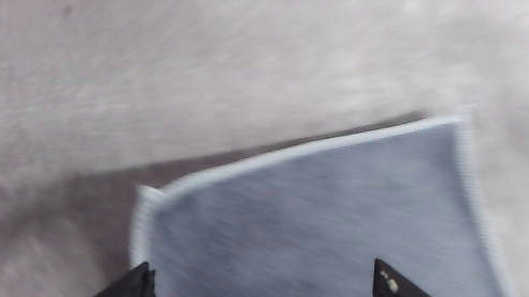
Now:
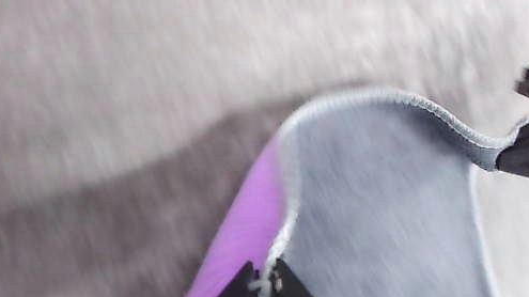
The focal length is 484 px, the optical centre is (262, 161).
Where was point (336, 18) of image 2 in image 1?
[326, 89]
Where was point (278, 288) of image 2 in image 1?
on the gripper
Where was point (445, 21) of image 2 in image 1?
[433, 92]
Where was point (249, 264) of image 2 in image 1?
on the gripper
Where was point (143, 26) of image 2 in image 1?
[176, 93]
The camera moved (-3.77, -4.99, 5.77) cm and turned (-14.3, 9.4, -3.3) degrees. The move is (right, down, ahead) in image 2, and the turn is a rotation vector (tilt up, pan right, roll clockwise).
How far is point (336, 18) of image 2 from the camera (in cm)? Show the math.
In image 1: (326, 89)
Lens distortion: small
Corrected for the turn = (326, 89) rotated by (14.3, -9.4, 3.3) degrees = (255, -39)
Disparity in x = 255 - 336 = -81 px
Pixels from centre = 255 - 262 = -7 px
Depth = (focal length * move right - pixels from centre * move ahead) / disparity = (484 * (-3.77) - (-7) * 5.77) / (-81) = (-1824.68 - (-40.39)) / (-81) = -1784.29 / (-81) = 22.0 cm
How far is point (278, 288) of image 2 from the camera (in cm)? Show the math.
In image 1: it moves with the camera, so can't triangulate
Estimated depth: about 10.7 cm
